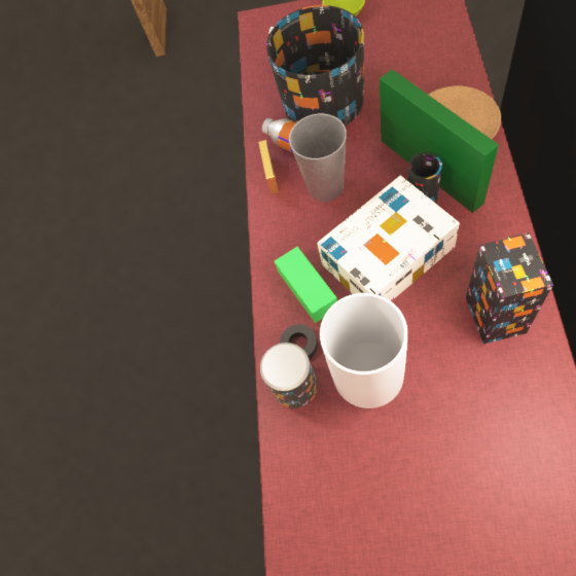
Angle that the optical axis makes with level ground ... 63 deg
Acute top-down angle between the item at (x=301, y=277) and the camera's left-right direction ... 58 deg
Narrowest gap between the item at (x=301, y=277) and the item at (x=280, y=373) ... 3in
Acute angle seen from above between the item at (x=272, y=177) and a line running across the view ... 79 deg
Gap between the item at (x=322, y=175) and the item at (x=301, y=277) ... 5in
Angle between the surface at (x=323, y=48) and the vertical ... 3 deg
